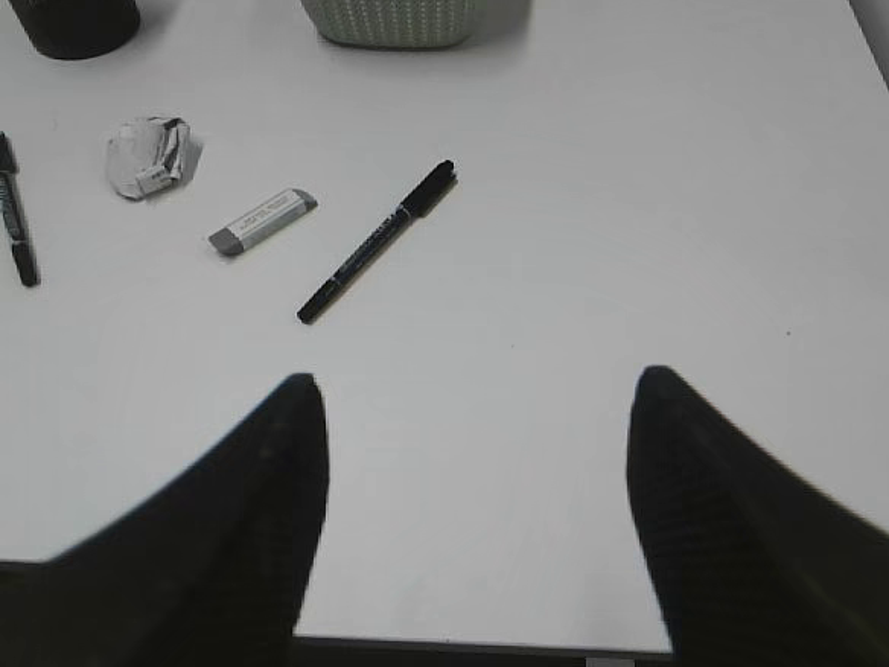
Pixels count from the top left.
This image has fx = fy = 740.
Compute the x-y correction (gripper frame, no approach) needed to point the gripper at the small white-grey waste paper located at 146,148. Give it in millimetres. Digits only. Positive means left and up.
[194, -45]

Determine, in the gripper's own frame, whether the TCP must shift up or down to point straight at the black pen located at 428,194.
down

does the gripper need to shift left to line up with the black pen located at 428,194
yes

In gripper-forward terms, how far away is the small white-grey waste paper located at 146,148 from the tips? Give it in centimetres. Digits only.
35

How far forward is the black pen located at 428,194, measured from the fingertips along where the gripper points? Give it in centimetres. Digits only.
33

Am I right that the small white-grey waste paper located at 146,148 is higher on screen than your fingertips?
yes

